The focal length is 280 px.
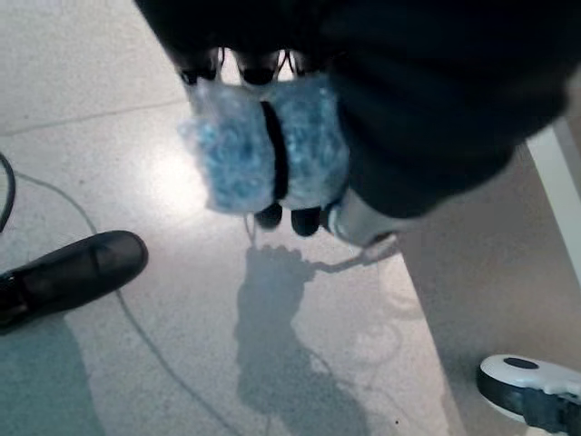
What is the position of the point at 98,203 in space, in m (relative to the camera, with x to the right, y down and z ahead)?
(-0.248, -0.036, 0.359)

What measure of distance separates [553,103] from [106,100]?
46.2cm

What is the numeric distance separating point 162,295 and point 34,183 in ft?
0.668

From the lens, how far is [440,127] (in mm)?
75

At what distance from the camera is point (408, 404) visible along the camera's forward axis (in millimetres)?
412

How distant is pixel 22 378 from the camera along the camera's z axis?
0.318 meters

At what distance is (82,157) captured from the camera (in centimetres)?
36.2

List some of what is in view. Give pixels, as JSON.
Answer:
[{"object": "blue padded grip", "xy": [264, 151]}]

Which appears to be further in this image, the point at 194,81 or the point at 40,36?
the point at 40,36

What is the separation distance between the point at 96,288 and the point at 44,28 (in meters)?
0.351

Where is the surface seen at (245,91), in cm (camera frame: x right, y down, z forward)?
(-1.5, -4.1, 8.4)

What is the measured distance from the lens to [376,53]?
2.36 inches

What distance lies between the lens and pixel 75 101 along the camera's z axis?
0.369 meters

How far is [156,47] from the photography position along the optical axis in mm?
402

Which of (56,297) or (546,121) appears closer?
(546,121)

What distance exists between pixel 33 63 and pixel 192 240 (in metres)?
0.304

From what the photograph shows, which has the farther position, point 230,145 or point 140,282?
point 140,282

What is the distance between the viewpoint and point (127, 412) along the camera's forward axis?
336 millimetres
